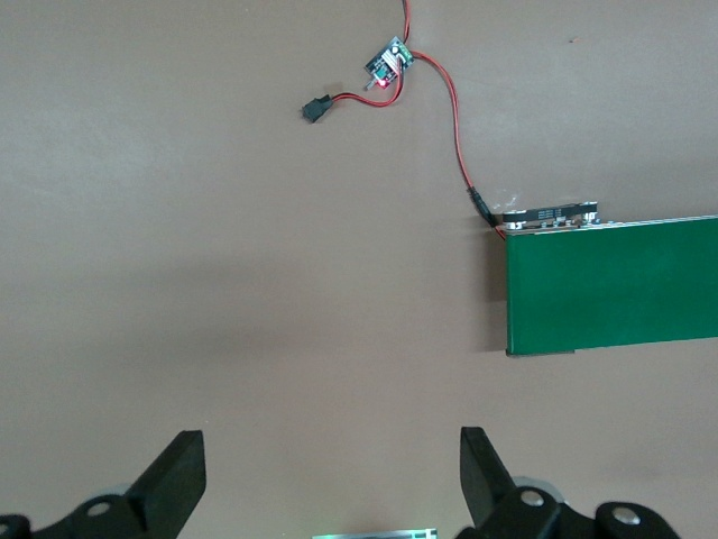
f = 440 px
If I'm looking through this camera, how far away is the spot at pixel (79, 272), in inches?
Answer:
Roughly 22.8 in
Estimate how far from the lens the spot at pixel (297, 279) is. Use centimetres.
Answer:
Roughly 58.3 cm
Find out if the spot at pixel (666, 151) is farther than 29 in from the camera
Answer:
No
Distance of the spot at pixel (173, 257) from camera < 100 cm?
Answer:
Yes
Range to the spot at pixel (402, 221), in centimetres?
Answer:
Roughly 56.7 cm
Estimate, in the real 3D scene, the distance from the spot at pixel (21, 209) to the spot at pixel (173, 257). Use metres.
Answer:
Roughly 0.202 m
